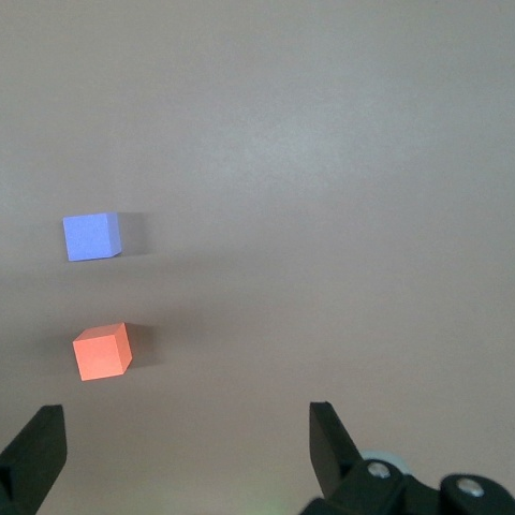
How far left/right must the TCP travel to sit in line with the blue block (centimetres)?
left by 15.1
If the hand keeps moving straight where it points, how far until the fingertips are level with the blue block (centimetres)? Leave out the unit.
40.3
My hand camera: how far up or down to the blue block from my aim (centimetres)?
up by 4.5
